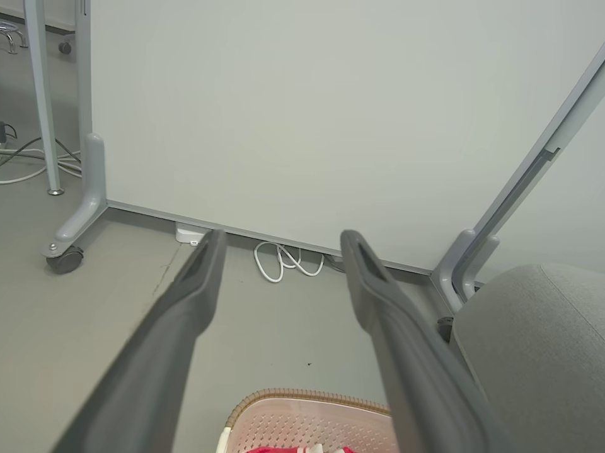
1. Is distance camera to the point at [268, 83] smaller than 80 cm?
yes
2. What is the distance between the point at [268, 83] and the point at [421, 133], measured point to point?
approximately 34.4 cm
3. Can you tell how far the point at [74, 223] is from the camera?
approximately 64.7 cm
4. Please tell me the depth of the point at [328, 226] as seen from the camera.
approximately 80.8 cm
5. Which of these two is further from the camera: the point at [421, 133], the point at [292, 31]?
the point at [421, 133]
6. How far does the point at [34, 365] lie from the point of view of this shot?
approximately 47.9 cm
